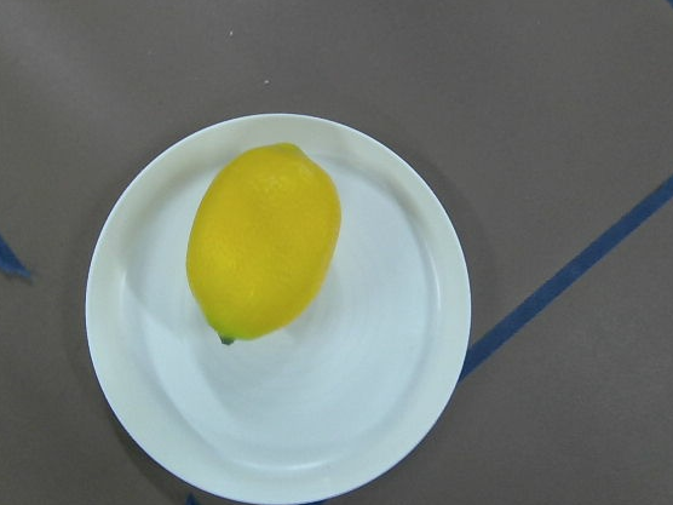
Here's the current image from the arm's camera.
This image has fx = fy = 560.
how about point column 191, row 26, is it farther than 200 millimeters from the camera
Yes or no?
yes
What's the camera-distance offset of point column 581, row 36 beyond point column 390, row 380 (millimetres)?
about 55 millimeters
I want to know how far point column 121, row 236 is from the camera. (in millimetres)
about 276 millimeters
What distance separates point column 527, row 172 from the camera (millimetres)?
about 329 millimeters
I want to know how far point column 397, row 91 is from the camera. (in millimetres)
about 324 millimeters
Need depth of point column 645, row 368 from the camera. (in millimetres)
about 323 millimeters
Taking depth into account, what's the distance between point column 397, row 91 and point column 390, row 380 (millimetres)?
about 162 millimeters
